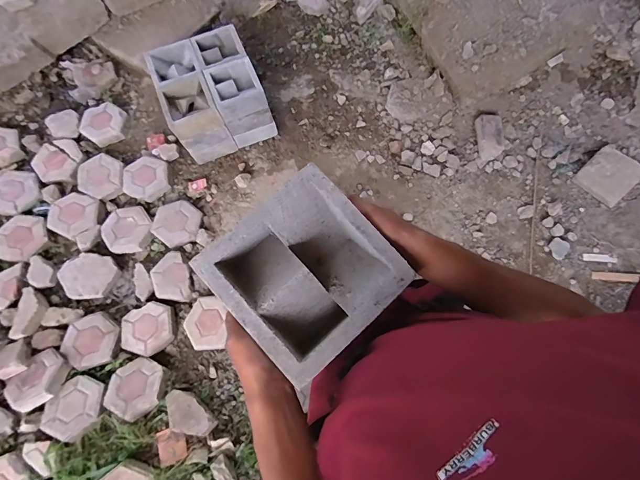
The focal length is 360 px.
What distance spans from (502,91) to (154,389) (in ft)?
6.290

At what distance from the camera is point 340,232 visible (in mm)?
503

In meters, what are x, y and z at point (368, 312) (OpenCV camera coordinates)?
(0.060, 0.088, 0.433)

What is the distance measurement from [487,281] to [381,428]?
23.5 centimetres

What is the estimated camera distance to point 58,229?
1.661 m

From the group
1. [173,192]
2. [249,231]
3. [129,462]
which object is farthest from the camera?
[173,192]

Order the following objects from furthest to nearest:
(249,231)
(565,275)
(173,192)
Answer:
(173,192) → (565,275) → (249,231)

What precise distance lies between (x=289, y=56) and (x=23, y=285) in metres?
1.578

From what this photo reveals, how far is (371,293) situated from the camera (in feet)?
1.444

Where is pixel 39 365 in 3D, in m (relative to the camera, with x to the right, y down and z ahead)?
(-1.025, 0.463, 1.432)

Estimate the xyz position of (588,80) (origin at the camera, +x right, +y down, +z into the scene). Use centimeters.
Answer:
(125.0, -74.3, 157.3)

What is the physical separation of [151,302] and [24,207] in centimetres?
74.6

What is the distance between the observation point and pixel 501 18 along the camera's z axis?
1485 mm

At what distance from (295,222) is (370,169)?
4.196 feet

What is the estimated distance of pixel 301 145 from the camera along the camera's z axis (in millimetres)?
1763

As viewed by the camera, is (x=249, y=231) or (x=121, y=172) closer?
(x=249, y=231)

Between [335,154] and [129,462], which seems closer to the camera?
[129,462]

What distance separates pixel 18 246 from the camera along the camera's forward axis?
163.2 centimetres

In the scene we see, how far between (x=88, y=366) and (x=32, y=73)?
59.67 inches

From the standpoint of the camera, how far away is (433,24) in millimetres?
1548

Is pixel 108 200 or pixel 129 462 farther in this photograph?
pixel 108 200

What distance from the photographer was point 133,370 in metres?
1.423

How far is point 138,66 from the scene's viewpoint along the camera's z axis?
6.277ft
